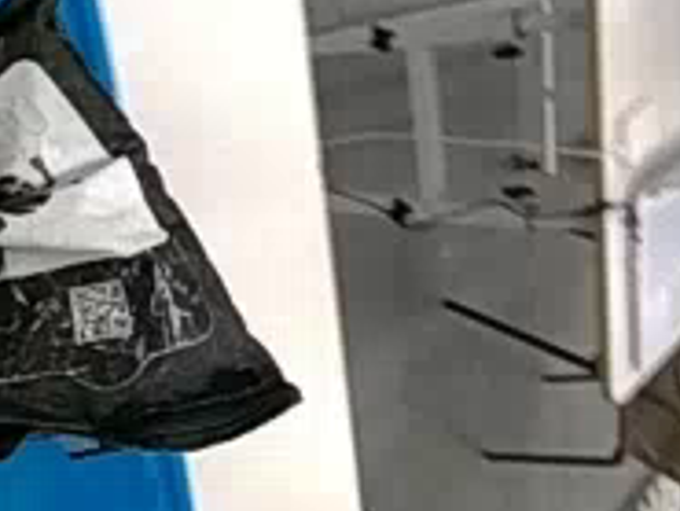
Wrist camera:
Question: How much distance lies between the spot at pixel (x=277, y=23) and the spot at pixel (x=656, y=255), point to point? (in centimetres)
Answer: 77.7 centimetres

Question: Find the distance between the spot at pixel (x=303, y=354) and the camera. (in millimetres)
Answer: 484 millimetres

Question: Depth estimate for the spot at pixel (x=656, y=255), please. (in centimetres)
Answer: 106.4 centimetres

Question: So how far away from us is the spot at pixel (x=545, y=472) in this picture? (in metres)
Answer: 2.638 metres

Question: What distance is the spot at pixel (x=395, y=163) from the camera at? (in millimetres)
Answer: 1817 millimetres

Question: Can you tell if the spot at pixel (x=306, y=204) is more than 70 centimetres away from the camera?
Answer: no

